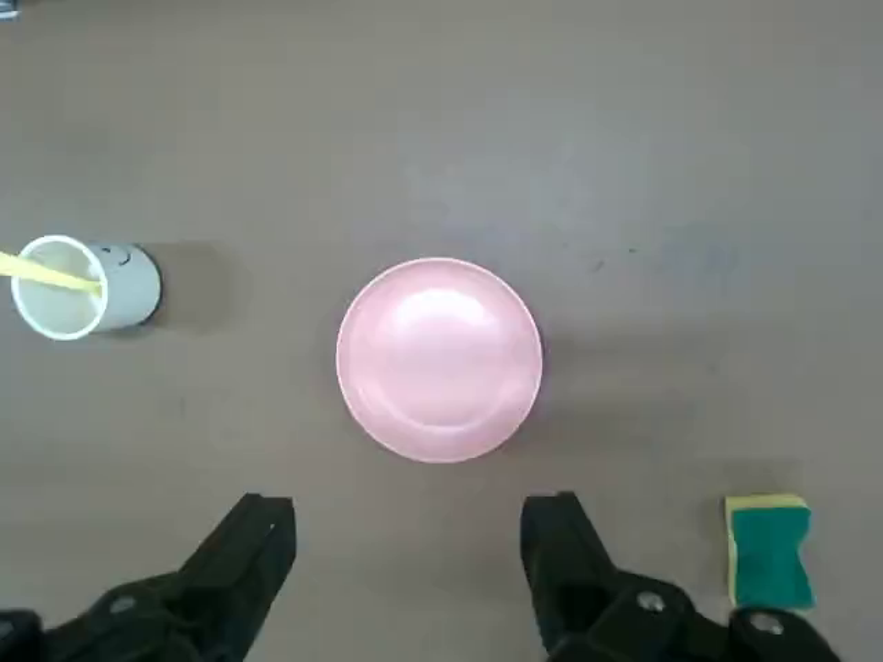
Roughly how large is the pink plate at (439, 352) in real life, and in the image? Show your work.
Actual size ≈ 19.9 cm
Edge pixels: (337, 359), (541, 359)
Size in the image = 541 − 337 = 204 px
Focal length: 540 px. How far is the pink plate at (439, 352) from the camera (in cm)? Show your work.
Distance = focal length × actual size / size in the image = 540 × 19.9 / 204 = 52.7 cm
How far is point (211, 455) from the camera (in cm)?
58.1
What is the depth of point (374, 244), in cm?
52.8
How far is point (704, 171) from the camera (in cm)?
48.1
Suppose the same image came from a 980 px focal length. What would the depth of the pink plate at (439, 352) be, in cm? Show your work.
Distance = focal length × actual size / size in the image = 980 × 19.9 / 204 = 95.6 cm
